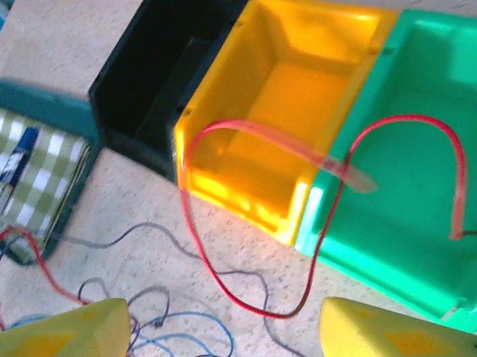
Query: Which way should the black bin at 158,64 slide to get farther from the centre of the photo, left or right?
[A] left [B] right
Result: A
Query: If someone accidentally deleted half the image and the part of the black bin at 158,64 survived, which half went, right or left?
[A] left [B] right
Result: B
